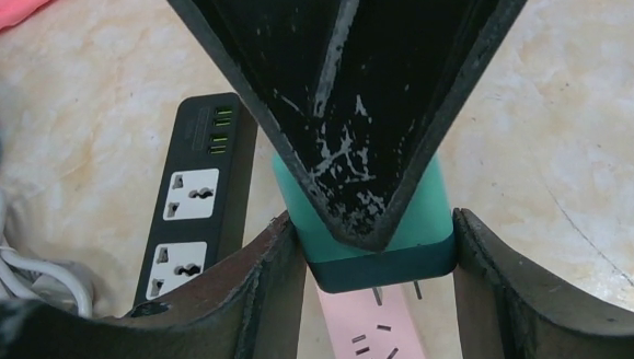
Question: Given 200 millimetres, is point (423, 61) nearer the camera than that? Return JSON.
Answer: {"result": true}

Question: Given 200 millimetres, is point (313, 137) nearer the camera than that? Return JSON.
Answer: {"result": true}

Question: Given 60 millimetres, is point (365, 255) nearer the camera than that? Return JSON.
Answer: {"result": false}

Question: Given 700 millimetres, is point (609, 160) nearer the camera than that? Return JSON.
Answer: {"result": true}

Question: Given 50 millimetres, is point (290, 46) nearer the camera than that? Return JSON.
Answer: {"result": false}

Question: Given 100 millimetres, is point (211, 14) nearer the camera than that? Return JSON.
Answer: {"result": true}

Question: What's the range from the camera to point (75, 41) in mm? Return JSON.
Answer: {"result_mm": 469}

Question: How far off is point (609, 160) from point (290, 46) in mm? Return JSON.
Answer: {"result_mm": 267}

